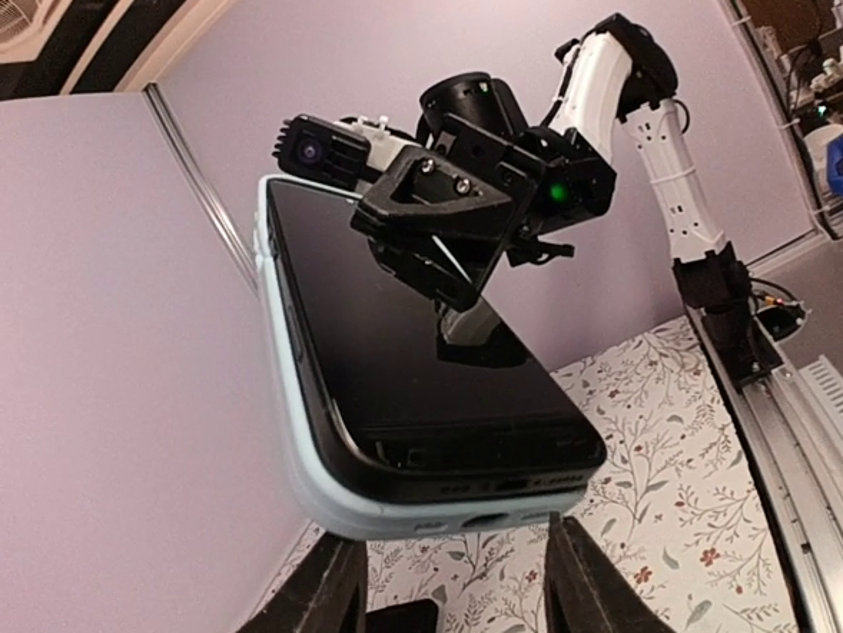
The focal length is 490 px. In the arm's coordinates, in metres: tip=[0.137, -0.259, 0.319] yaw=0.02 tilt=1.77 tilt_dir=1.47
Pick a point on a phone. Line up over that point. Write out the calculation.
Phone: pixel (427, 418)
Spot straight below the gripper: (454, 538)
Offset right in the image ≈ 0.009 m (as if seen from straight overhead; perspective puts the point's pixel left of the landing spot)
Offset up in the image ≈ 0.005 m
Image right, in the arm's axes = (cos(yaw), sin(yaw)) = (cos(0.02), sin(0.02)) = (1.000, 0.020)
Image up, in the arm's axes = (-sin(yaw), cos(yaw)) = (-0.020, 1.000)
Move = offset right × image right + offset up × image up = 0.009 × (1.000, 0.020) + 0.005 × (-0.020, 1.000) = (0.009, 0.005) m
Goal = tip + move = (0.137, -0.259) + (0.009, 0.005) = (0.146, -0.254) m
Length of the move = √(0.009² + 0.005²) = 0.010 m
Lined up to begin with (within 0.02 m)? 0.010 < 0.02, so yes
